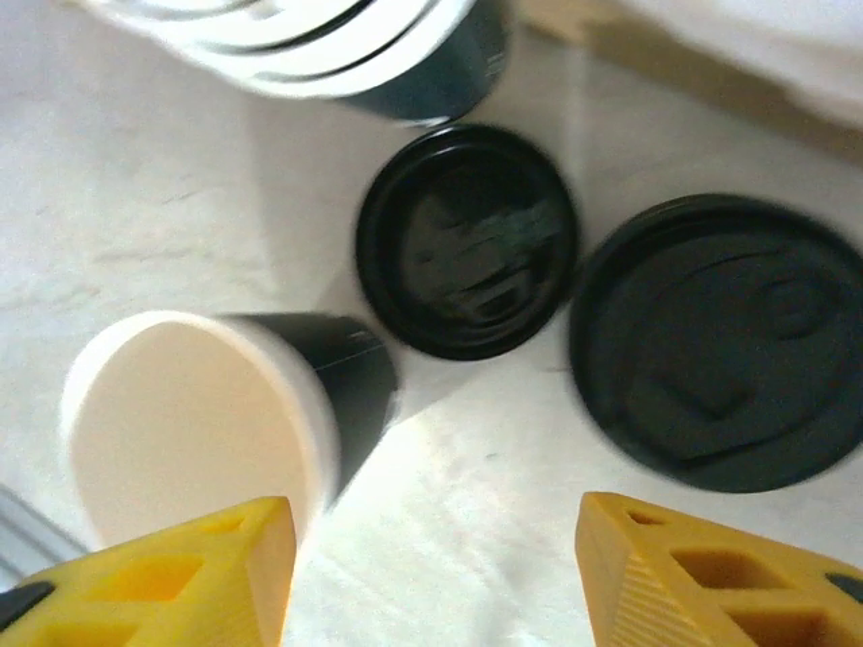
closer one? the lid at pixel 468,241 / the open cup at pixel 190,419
open cup
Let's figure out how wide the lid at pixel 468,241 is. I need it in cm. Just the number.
8.9
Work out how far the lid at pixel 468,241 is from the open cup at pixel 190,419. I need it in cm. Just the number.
12.6
